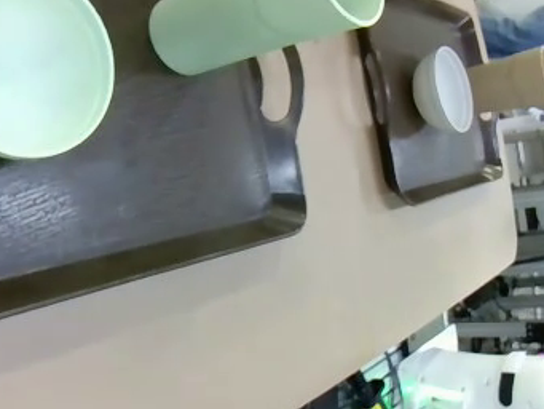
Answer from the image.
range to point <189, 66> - 48.4 centimeters
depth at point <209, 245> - 50.8 centimeters
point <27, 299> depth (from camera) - 34.8 centimeters
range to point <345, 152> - 75.4 centimeters
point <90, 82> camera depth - 36.1 centimeters
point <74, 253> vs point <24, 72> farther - point <74, 253>
